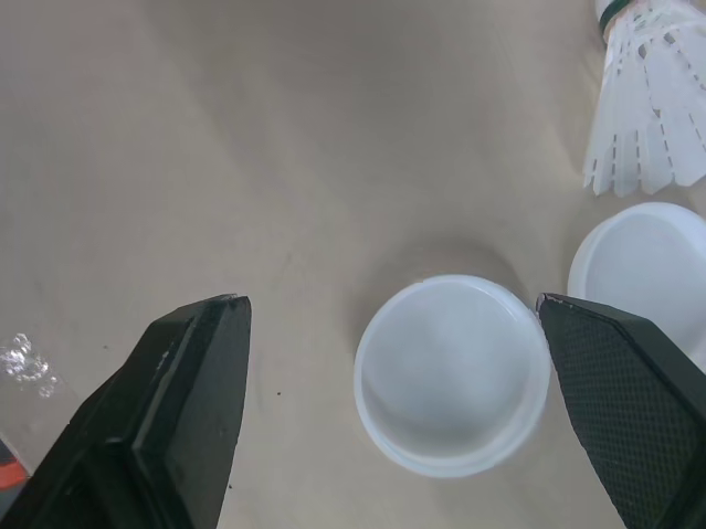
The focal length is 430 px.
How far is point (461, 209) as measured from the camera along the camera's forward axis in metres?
0.161

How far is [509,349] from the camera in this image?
0.141 m

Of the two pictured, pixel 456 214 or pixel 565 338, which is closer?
pixel 565 338

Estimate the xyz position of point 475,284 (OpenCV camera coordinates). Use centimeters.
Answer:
(4.0, 0.7, 14.1)

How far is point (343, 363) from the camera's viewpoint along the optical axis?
14.8cm

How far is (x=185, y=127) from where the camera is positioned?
0.147 metres

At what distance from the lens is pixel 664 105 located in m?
0.157

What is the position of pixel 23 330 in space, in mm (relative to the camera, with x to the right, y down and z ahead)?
(-105, 21, 136)

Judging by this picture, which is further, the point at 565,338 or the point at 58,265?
the point at 58,265

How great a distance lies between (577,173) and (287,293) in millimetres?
123

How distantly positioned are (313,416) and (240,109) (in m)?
0.108

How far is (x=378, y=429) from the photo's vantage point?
0.133 meters

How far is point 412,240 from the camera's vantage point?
15.7 centimetres

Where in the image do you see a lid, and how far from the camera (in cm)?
(452, 377), 14.3 cm

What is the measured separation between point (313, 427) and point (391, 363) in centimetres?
3.4

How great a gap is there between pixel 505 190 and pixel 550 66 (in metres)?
0.056

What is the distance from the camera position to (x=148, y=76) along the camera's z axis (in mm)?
146
